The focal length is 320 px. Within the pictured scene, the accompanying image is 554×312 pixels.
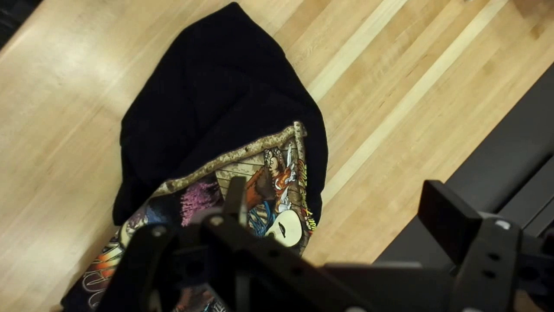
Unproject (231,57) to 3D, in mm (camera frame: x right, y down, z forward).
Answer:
(-50, -107, 345)

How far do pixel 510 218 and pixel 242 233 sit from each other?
2.147 feet

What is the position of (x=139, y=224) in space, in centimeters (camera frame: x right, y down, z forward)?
(-14.5, 7.2, 33.2)

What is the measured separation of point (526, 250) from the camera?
0.109 meters

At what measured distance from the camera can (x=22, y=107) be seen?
0.313m

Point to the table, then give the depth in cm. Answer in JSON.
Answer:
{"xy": [411, 112], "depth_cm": 48.2}

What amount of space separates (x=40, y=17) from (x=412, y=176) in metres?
0.529

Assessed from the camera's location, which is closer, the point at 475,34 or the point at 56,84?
the point at 56,84

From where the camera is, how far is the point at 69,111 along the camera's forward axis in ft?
1.076

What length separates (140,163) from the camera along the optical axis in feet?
1.085

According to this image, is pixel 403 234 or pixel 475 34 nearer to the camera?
pixel 475 34

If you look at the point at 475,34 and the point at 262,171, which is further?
the point at 475,34

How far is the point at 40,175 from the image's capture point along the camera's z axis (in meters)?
0.338

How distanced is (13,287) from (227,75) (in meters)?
0.347

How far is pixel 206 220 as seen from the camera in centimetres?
11.1

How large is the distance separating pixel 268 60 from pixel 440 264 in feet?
1.760

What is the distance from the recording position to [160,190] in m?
0.324

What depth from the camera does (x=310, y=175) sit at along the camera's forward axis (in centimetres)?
41.9
